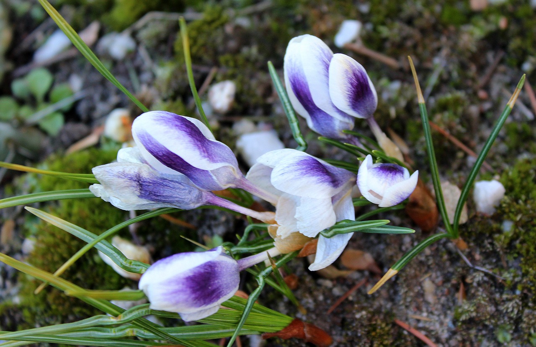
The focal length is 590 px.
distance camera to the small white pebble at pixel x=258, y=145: 11 inches
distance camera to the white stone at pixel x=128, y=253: 10 inches
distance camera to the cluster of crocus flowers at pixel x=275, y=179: 8 inches
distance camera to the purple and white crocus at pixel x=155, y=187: 8 inches
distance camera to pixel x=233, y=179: 8 inches
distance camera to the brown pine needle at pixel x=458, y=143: 11 inches
